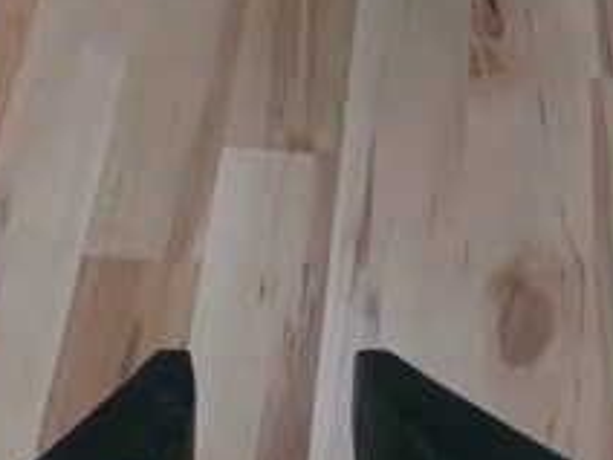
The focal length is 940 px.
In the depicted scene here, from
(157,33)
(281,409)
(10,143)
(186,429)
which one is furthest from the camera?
(157,33)

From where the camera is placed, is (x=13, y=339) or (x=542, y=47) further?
(x=542, y=47)

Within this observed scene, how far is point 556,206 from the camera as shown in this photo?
13.29 inches

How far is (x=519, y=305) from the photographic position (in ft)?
1.051

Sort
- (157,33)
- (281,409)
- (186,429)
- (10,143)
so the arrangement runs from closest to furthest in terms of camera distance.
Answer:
1. (186,429)
2. (281,409)
3. (10,143)
4. (157,33)

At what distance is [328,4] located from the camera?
38.1 cm

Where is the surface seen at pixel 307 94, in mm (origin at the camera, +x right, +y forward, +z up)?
(-1, 361, 52)

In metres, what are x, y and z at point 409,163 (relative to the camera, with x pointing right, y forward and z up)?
(0.036, 0.346, 0.024)

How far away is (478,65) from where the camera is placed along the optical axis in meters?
0.366

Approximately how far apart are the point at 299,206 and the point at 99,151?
0.079 meters

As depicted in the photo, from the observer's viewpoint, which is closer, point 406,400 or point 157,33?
point 406,400

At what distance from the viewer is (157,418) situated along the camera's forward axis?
83 millimetres

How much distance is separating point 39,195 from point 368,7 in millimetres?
150

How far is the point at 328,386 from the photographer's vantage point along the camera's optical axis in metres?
0.307

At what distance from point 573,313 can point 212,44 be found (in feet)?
0.556

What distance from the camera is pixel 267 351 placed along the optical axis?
31.3 centimetres

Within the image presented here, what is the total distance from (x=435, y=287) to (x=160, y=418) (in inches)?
9.69

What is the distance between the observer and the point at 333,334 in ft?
1.036

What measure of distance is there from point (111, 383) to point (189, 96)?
11.7 cm

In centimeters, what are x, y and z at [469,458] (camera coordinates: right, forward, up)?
(1.3, 7.8, -1.9)

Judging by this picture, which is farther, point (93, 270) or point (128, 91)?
point (128, 91)

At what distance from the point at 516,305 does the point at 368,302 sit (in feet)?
0.158

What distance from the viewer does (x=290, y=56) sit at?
36.9 cm
